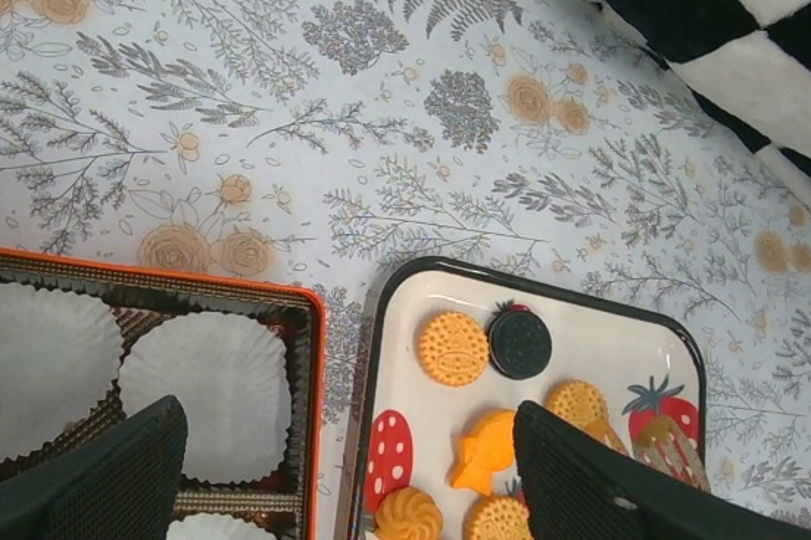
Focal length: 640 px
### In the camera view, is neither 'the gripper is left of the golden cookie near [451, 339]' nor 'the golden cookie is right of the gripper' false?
yes

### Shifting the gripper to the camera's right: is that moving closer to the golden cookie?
yes

